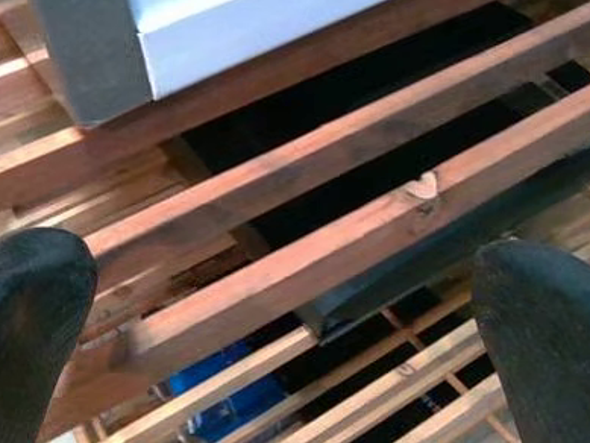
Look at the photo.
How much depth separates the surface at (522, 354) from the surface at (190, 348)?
37 millimeters
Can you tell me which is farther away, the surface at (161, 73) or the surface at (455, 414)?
the surface at (455, 414)
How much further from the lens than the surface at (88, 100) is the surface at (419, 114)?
38 millimeters
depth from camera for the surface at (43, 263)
81 millimeters
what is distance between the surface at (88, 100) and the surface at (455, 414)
258 millimeters
